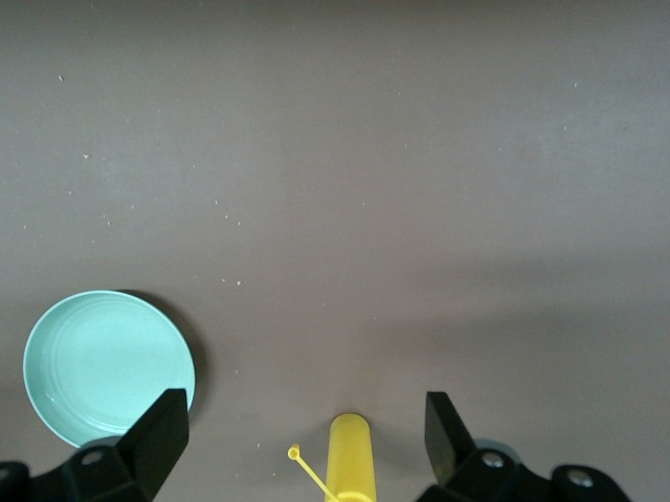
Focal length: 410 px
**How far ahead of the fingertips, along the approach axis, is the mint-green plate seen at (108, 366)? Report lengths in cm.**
30.9

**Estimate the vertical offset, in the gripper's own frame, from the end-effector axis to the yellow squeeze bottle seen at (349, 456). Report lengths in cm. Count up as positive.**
-17.1

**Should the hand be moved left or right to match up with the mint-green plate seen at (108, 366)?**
left

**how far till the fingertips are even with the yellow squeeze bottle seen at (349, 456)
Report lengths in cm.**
22.0

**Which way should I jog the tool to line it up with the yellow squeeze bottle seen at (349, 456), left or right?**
right

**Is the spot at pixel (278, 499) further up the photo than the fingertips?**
no

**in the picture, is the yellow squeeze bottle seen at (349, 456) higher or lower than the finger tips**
lower

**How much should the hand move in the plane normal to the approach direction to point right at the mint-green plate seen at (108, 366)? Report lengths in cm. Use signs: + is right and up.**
-26.1, -11.3

